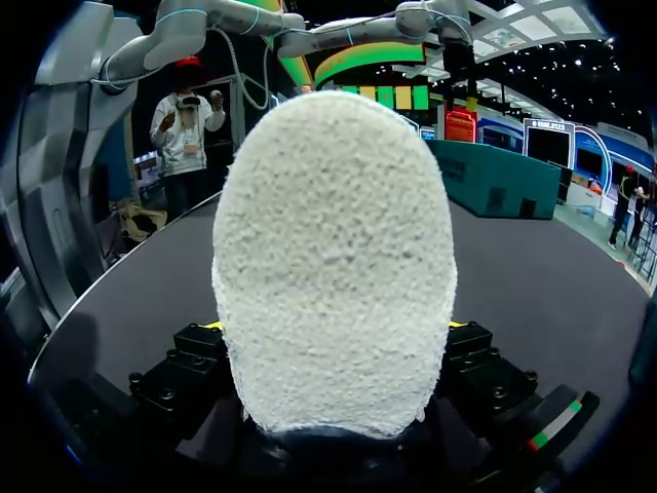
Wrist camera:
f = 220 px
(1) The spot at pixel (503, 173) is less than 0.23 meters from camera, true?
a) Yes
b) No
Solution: b) No
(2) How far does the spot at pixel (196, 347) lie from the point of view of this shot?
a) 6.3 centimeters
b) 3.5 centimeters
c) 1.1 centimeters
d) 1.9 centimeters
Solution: a) 6.3 centimeters
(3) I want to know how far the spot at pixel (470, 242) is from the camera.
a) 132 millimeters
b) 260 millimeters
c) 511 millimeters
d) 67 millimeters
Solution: b) 260 millimeters
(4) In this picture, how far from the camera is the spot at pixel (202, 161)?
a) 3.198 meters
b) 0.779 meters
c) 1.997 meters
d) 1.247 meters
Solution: d) 1.247 meters
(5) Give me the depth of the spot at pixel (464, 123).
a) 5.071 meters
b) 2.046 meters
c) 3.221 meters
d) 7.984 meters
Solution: a) 5.071 meters
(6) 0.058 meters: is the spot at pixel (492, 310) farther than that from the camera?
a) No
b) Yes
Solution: b) Yes
